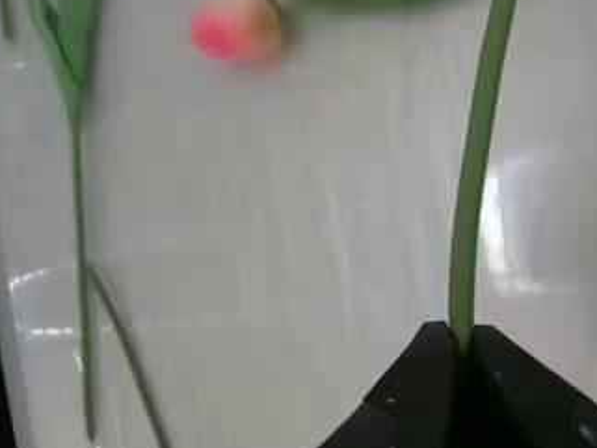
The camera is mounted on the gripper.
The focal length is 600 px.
farther from viewpoint the surface at 584,103 vs the surface at 105,38 - The surface at 105,38
the surface at 272,101 camera depth - 0.32m
distance from camera to the surface at 445,36 - 0.27m
the surface at 445,36 → the surface at 272,101 length - 0.09m
camera range to the surface at 145,149 - 0.36m
the surface at 372,322 distance from viewpoint - 0.29m
the surface at 77,114 depth value - 0.38m
